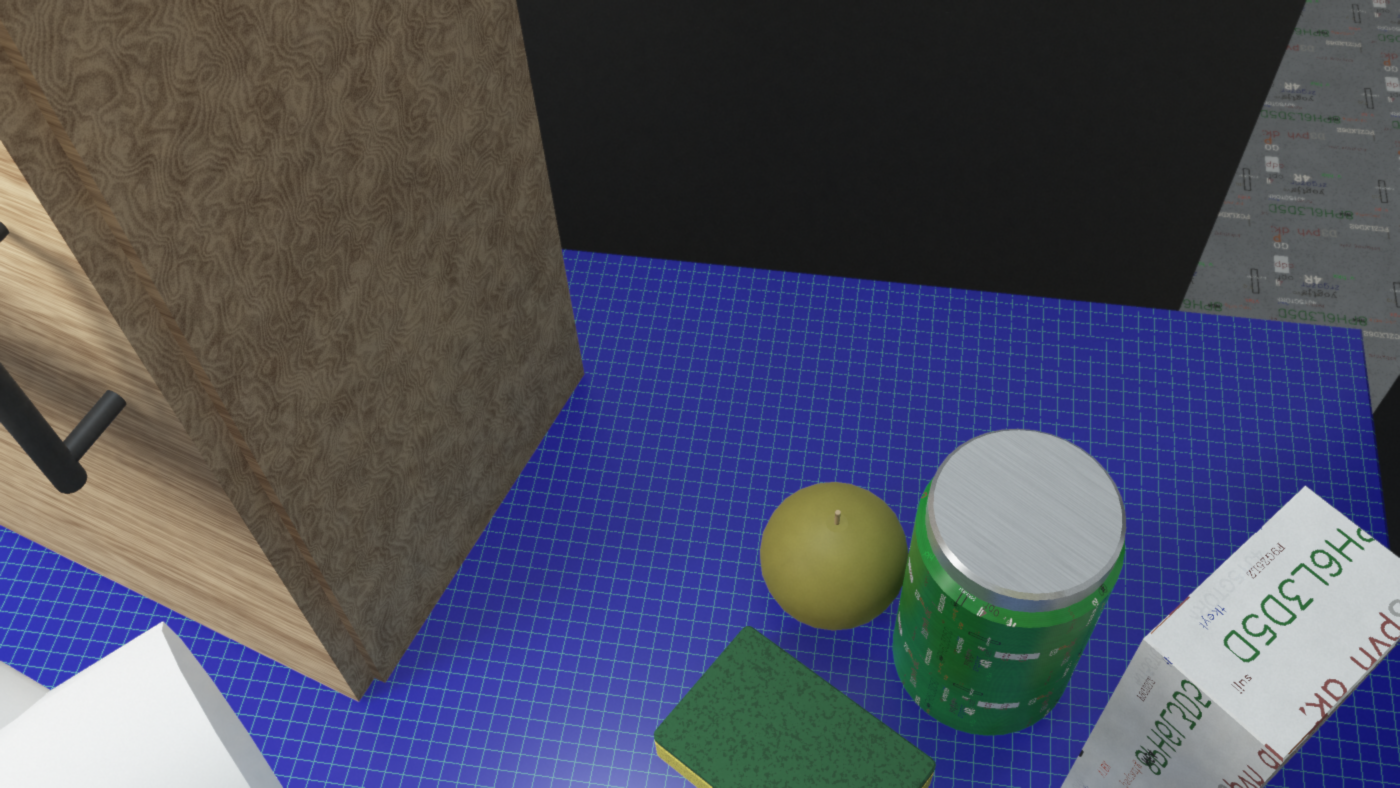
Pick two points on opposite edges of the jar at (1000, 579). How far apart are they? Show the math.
Real size ≈ 8.1 cm
Edges: (912, 539), (1095, 623)
Size in the image = sqrt((1095 - 912)^2 + (623 - 539)^2) = 201 px
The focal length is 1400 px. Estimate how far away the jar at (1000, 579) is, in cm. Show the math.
Depth = focal length * real size / size in the image = 1400 * 8.1 / 201 = 56.4 cm
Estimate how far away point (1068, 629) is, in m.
0.57
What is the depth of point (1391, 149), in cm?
210.3
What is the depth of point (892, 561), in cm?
65.7
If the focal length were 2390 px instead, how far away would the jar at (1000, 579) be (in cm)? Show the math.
Depth = focal length * real size / size in the image = 2390 * 8.1 / 201 = 96.3 cm
